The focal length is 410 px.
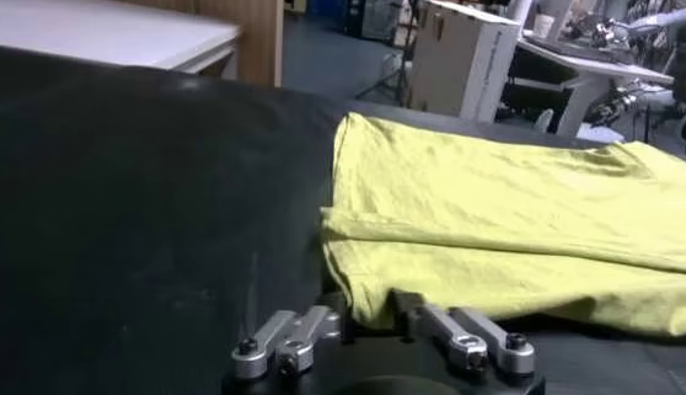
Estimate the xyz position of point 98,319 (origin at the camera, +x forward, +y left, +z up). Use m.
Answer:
(0.212, 0.128, -0.064)

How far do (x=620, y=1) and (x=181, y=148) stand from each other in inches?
121.46

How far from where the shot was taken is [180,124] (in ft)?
1.443

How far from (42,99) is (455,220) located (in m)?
0.452

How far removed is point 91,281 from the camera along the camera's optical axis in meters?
0.234

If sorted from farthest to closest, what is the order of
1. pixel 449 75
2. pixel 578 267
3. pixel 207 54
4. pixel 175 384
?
pixel 449 75 > pixel 207 54 > pixel 578 267 > pixel 175 384

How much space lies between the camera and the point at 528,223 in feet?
1.159

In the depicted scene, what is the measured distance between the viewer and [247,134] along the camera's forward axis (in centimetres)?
44.3

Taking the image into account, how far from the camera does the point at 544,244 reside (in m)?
0.312

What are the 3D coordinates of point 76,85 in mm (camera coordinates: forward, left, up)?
(497, 323, 135)

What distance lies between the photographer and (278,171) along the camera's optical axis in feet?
1.252

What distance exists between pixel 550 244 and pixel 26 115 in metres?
0.501

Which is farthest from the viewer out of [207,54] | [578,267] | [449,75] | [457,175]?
[449,75]

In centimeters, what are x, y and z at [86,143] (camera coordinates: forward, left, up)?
(37.5, 23.5, 4.9)

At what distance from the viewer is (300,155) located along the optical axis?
41.7cm

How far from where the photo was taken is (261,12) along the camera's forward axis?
3.547 ft

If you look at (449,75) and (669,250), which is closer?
(669,250)

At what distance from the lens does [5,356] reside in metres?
0.188

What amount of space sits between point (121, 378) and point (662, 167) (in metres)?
0.625

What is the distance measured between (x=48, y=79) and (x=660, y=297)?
0.655 meters

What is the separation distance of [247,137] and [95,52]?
1.360 ft

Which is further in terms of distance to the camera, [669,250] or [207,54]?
[207,54]

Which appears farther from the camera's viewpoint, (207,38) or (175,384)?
(207,38)
